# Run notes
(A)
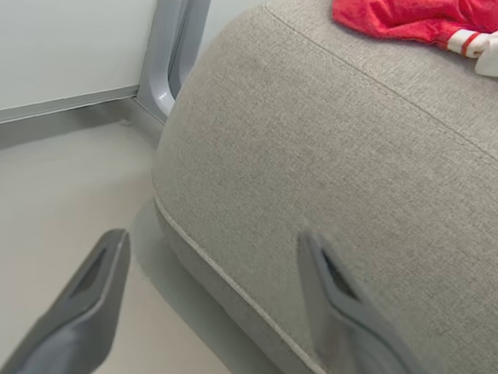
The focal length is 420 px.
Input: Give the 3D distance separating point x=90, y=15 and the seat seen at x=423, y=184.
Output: About 452 mm.
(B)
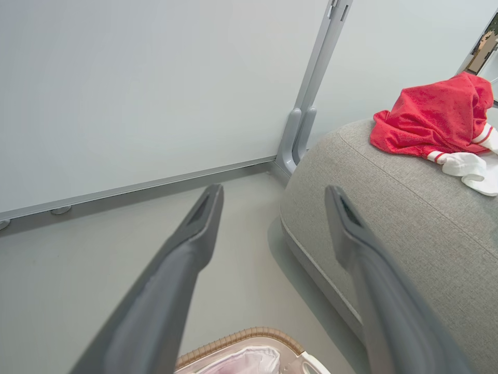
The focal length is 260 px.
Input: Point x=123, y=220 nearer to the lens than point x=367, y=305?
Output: No.
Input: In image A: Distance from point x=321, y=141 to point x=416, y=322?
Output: About 141 mm.
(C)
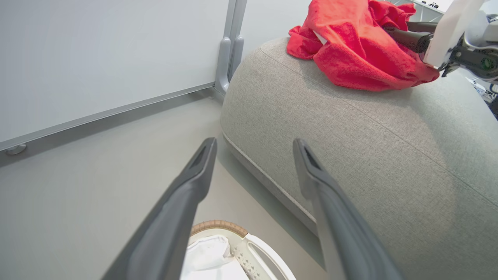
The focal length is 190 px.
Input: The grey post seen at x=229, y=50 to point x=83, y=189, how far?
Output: About 558 mm.
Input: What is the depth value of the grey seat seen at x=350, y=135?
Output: About 278 mm.
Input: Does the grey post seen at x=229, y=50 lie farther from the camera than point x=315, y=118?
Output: Yes.
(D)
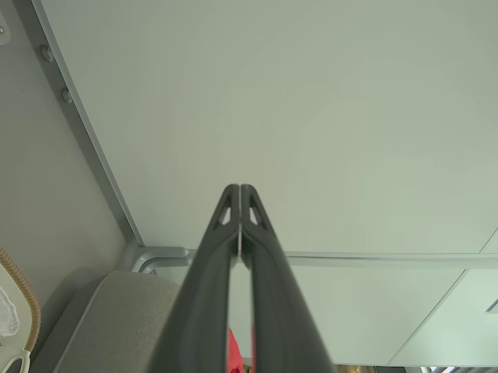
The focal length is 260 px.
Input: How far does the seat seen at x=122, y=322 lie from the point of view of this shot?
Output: About 554 mm.
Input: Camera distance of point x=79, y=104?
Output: About 575 mm.
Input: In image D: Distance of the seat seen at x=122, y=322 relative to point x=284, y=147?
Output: About 552 mm.
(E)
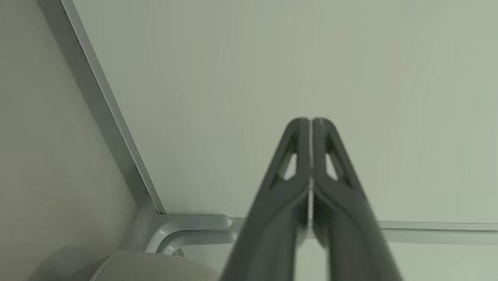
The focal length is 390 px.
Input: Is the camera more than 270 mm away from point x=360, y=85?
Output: Yes.
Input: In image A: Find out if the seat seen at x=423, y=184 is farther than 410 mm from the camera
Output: No.
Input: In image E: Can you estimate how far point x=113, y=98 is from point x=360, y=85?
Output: About 458 mm.
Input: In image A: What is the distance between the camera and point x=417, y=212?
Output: About 281 mm.
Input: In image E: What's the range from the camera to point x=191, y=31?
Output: About 628 mm.
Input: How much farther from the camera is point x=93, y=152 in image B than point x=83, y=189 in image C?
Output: 91 mm.
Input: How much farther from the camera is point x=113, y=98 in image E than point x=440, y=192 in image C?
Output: 522 mm.
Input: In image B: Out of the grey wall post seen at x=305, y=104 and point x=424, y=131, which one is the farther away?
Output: The grey wall post seen at x=305, y=104.
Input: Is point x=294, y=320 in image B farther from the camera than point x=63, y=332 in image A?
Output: Yes.
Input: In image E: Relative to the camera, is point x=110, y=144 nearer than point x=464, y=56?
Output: No.
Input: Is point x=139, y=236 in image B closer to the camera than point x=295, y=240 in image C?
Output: No.
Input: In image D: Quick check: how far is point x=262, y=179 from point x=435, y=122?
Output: About 407 mm.
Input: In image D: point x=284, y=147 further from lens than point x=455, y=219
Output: No.
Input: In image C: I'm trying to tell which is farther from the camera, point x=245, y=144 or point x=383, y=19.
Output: Point x=245, y=144.
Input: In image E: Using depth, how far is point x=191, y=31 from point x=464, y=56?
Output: About 432 mm.
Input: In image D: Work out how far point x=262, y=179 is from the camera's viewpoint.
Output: About 688 mm.
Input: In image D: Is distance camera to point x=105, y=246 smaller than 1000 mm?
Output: Yes.
